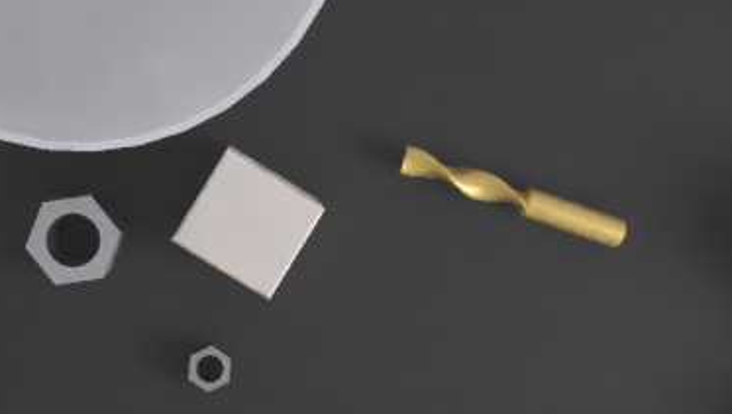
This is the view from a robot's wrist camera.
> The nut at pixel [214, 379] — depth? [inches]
Around 14.0 inches.
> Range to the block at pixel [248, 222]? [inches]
The camera is 12.4 inches from the block at pixel [248, 222].
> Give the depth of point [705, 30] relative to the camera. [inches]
Close to 14.7 inches.
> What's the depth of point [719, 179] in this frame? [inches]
15.0 inches, roughly.
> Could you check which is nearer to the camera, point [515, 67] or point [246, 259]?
Going with point [246, 259].
